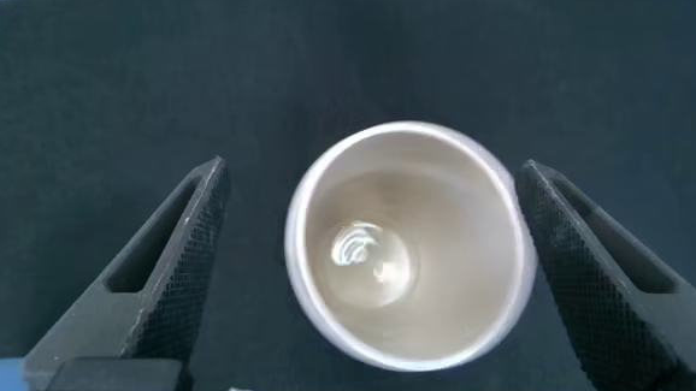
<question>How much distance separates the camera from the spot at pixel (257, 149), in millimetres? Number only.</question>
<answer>225</answer>
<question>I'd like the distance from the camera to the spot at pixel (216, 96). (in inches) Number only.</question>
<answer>9.1</answer>
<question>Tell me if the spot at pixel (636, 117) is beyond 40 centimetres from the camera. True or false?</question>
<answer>False</answer>
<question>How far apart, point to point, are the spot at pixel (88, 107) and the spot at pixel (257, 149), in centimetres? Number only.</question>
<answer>10.2</answer>
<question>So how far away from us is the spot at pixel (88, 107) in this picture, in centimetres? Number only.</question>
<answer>22.1</answer>
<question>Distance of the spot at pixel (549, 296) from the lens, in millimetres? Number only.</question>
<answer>217</answer>
